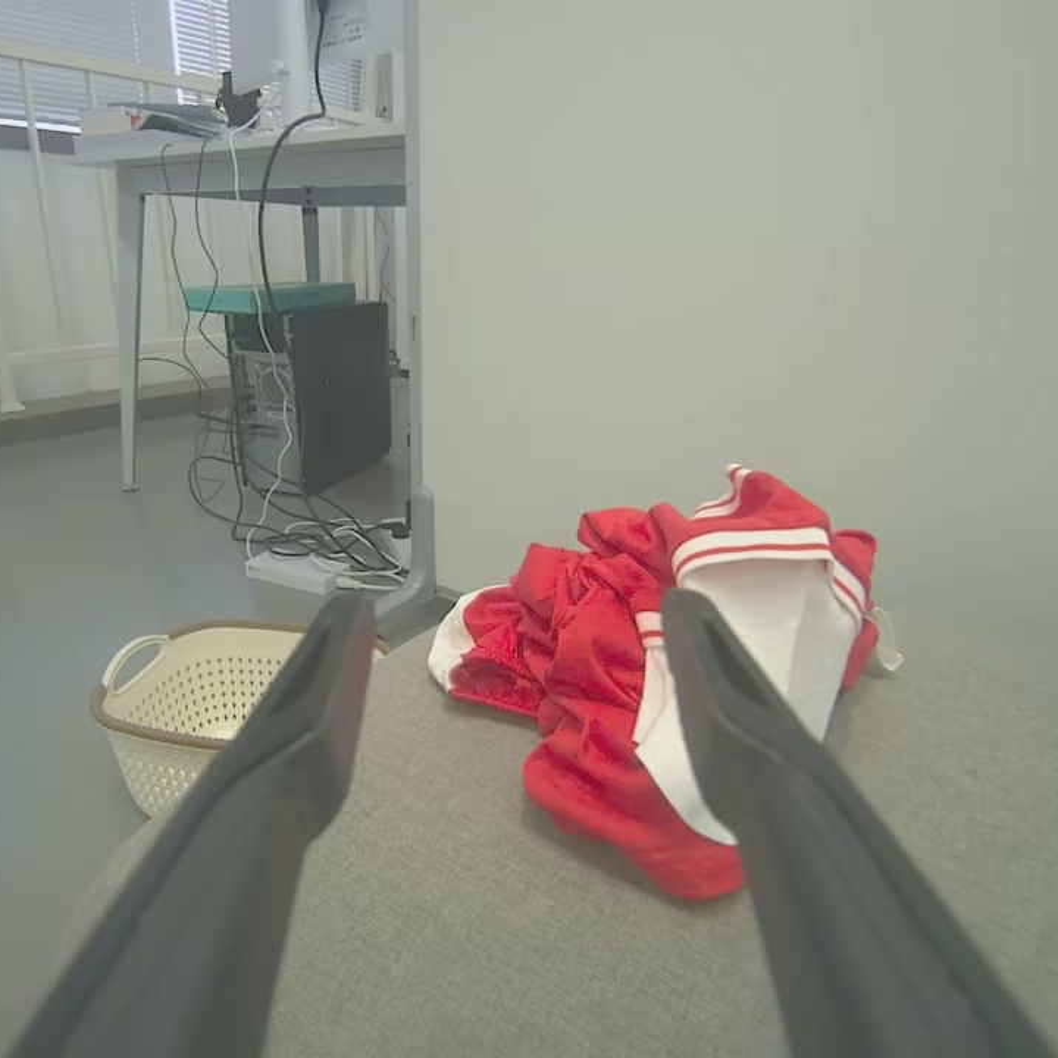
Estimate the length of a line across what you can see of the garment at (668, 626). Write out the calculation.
True span ~ 17.2 cm
Edge pixels: (553, 817), (762, 473)
Span in the image = sqrt((762 - 553)**2 + (817 - 473)**2) = 403 px
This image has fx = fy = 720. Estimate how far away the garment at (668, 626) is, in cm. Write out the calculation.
Distance from the camera = focal length * true span / span in the image = 720 * 17.2 / 403 = 30.7 cm
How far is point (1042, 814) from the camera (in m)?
0.293
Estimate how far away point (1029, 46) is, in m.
0.562
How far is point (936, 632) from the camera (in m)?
0.458
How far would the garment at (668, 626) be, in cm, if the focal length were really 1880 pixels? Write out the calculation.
Distance from the camera = focal length * true span / span in the image = 1880 * 17.2 / 403 = 80.2 cm
